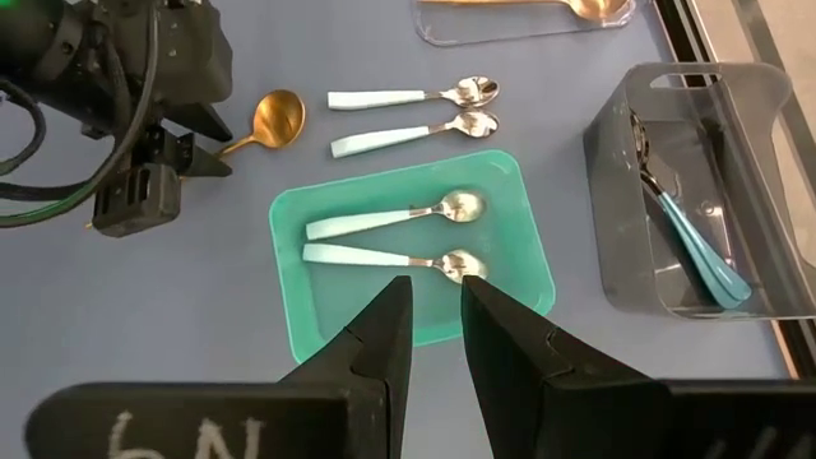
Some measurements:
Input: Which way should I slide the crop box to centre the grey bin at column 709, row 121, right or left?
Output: right
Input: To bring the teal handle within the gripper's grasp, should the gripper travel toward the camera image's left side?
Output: no
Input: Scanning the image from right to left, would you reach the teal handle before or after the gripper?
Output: before
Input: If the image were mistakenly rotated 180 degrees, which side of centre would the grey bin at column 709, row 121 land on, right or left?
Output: left
